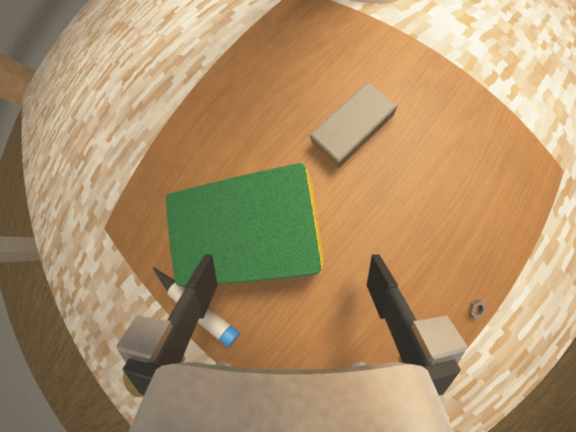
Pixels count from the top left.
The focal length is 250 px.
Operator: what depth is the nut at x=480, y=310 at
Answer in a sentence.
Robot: The distance between the lens and the nut at x=480, y=310 is 14.5 centimetres.
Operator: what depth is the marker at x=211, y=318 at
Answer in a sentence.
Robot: The distance between the lens and the marker at x=211, y=318 is 17.8 centimetres.
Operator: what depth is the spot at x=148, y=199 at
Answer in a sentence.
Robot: The distance between the lens and the spot at x=148, y=199 is 21.4 centimetres.
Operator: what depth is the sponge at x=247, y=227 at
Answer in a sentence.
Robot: The distance between the lens and the sponge at x=247, y=227 is 15.4 centimetres.
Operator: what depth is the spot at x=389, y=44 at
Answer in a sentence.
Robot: The distance between the lens and the spot at x=389, y=44 is 17.5 centimetres.
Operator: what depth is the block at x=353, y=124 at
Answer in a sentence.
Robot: The distance between the lens and the block at x=353, y=124 is 16.0 centimetres.
